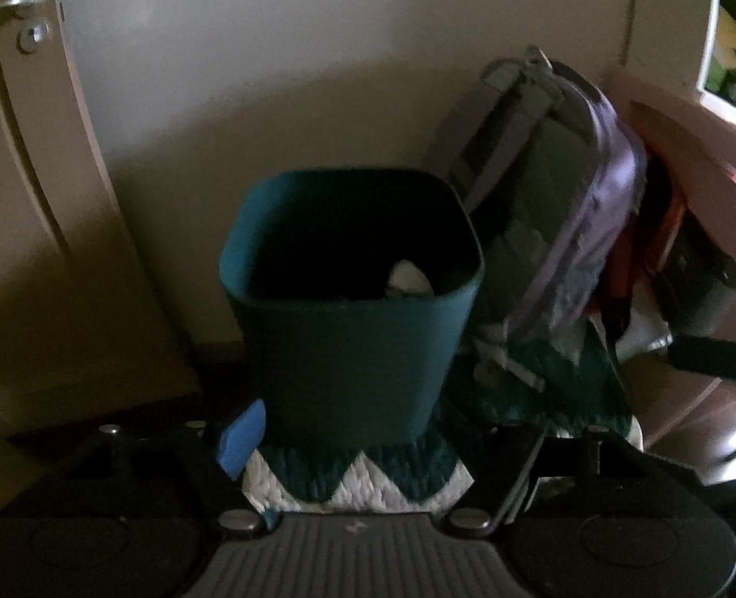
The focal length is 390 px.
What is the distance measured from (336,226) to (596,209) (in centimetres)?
32.5

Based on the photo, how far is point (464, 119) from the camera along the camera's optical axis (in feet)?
1.669

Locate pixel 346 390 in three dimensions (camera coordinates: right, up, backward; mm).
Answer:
(-20, -85, -360)

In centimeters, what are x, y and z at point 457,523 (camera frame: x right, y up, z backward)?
(1.6, -3.9, -6.0)

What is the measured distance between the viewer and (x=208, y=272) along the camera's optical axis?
0.812m

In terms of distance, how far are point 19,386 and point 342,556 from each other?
1.121 meters

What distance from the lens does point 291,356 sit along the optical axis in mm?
323

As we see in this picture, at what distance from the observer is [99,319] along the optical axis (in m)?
0.695

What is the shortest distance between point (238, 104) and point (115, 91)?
0.225 metres

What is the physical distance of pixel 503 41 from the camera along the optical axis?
53.1 centimetres

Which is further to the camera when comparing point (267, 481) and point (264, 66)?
point (264, 66)

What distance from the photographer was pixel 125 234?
0.607 metres

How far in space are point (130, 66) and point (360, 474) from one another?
70.6 cm

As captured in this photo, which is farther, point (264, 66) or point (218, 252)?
point (218, 252)

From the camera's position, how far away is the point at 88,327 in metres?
0.695

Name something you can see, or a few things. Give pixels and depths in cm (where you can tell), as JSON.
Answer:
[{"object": "teal-and-white zigzag rug", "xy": [359, 484], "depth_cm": 45.0}, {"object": "teal bin", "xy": [353, 301]}, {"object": "lilac backpack", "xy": [569, 232], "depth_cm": 43.0}, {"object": "door", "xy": [18, 170]}]

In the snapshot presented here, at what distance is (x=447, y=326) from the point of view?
0.310 metres

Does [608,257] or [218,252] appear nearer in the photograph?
[608,257]
